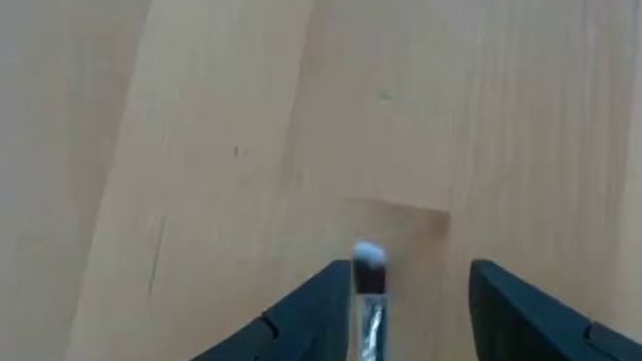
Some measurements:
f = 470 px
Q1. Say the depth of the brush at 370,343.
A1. It's roughly 12.7 cm from the lens.

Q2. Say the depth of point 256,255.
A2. It's roughly 13.6 cm from the lens.

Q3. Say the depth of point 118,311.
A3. It's roughly 13.6 cm from the lens.

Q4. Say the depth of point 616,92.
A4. It's roughly 13.9 cm from the lens.

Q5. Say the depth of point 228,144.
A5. It's roughly 14.5 cm from the lens.

